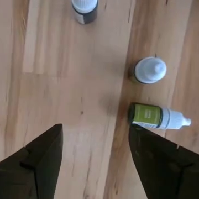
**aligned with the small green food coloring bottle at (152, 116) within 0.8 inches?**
No

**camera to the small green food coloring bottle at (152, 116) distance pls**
5.4 inches

